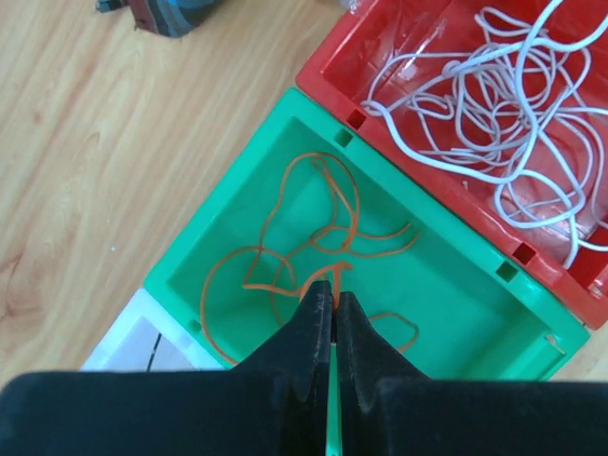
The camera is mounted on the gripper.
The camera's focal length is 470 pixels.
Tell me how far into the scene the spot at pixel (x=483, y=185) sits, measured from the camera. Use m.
0.23 m
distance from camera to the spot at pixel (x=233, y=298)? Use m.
0.26 m
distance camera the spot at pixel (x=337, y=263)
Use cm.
28 cm
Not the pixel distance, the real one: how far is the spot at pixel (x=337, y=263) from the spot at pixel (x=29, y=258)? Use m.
0.23 m
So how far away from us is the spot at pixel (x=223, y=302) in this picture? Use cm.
25 cm
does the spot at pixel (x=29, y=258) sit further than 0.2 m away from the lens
yep
